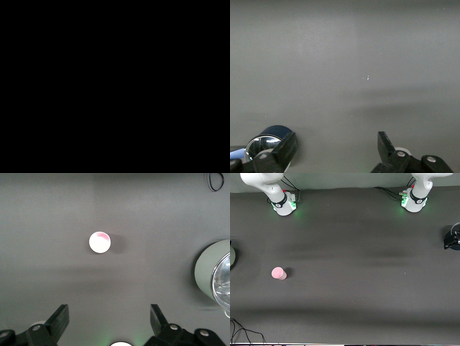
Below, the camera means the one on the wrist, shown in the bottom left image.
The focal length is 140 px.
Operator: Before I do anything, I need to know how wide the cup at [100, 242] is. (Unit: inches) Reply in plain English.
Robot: A grasp on the cup at [100, 242] requires a jaw opening of about 3.3 inches.
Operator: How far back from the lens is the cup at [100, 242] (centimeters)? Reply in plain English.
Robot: In camera coordinates, the cup at [100, 242] has a depth of 55.3 centimeters.
